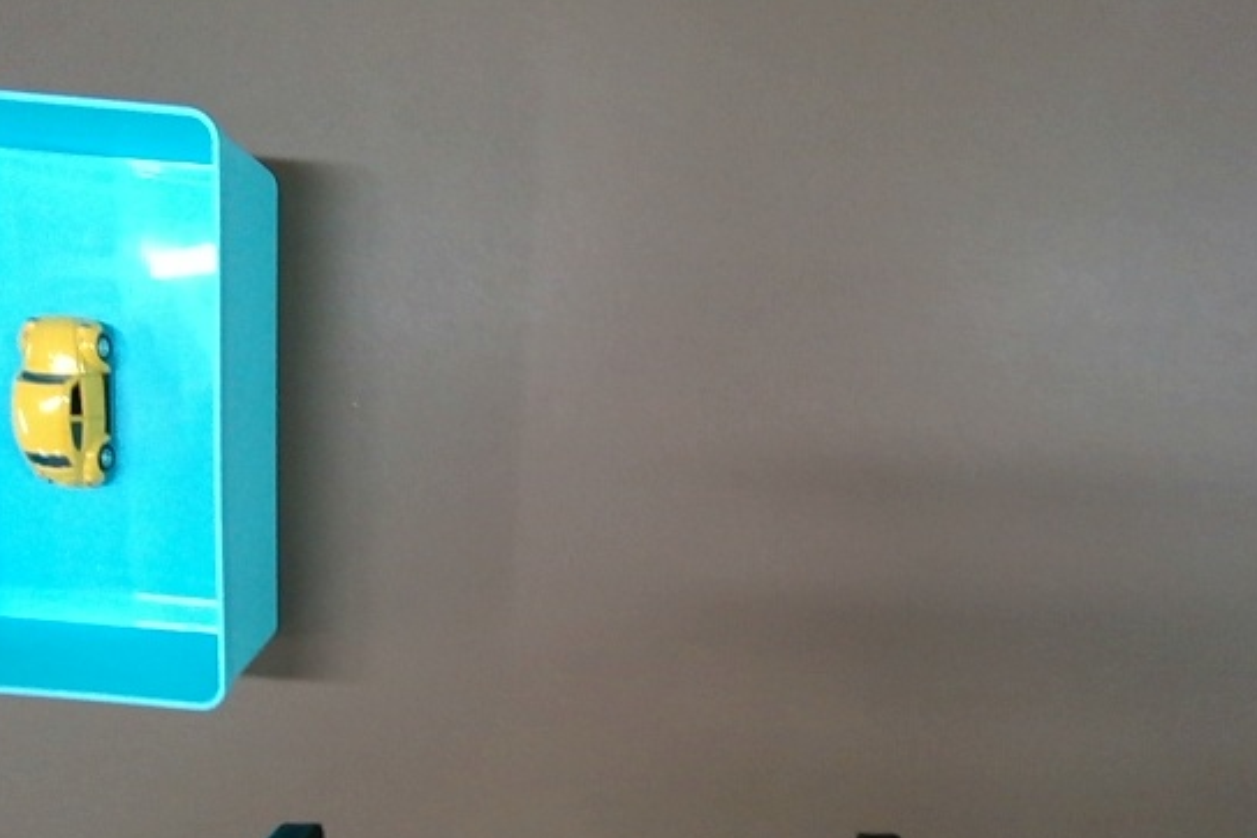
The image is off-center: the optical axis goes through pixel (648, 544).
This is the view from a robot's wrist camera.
1. in camera coordinates (x right, y down, z forward), what is the position of the yellow car? use centimeters.
(-35.2, -9.6, 53.6)
